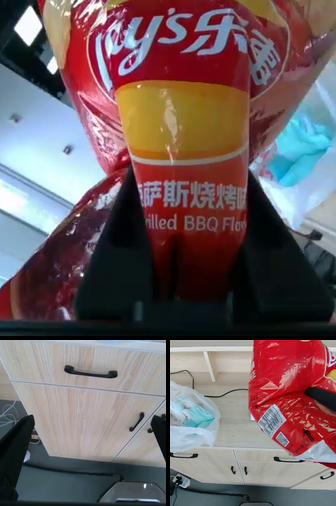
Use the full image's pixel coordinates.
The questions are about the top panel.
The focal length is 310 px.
How far into the scene is the spot at [195, 192], counting from the camera? Use a full sentence. -> The distance between the lens and the spot at [195, 192] is 70 millimetres.
Please estimate how far the spot at [227, 184] lies from the spot at [170, 218]. Use a full sentence. -> The 3D distance between the spot at [227, 184] and the spot at [170, 218] comes to 16 millimetres.
Compute the depth of the chip bag located at [184, 159] in camera coordinates. Use a full sentence. -> From where the picture was taken, the chip bag located at [184, 159] is about 70 millimetres away.
The chip bag located at [184, 159] to the spot at [164, 149], how far? Use a full sentence. -> The segment joining the chip bag located at [184, 159] and the spot at [164, 149] has a length of 5 millimetres.
